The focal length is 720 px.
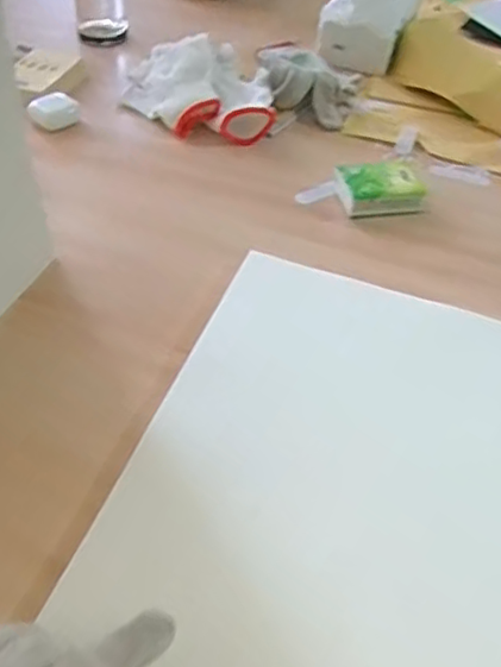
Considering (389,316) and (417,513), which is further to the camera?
(389,316)

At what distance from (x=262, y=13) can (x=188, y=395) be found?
72.7 centimetres

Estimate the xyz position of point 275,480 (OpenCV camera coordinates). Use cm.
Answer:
(1.6, 9.7, 48.1)

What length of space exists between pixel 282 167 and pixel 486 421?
1.129ft

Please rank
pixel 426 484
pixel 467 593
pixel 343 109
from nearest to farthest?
1. pixel 467 593
2. pixel 426 484
3. pixel 343 109

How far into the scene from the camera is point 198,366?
513 mm

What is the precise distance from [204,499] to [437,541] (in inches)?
5.79

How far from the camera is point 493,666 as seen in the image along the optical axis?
0.401 metres

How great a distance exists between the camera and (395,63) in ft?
2.835

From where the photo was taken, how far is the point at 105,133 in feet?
2.459

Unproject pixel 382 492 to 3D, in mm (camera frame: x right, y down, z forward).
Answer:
(86, 104, 481)

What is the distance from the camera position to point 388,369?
538 millimetres

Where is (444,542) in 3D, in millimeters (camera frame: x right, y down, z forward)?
(120, 129, 456)

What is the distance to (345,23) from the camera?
839mm

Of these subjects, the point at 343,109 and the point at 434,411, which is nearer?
the point at 434,411

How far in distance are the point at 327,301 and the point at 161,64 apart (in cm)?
39.3

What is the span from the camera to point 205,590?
42.7 cm

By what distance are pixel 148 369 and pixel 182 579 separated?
6.23 inches

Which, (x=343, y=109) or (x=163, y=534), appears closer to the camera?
(x=163, y=534)

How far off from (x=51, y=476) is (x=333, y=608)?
192mm

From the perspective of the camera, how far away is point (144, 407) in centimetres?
50.3

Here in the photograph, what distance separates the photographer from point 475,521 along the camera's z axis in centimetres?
46.3

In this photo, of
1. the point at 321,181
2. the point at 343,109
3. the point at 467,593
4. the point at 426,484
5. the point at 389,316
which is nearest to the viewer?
the point at 467,593
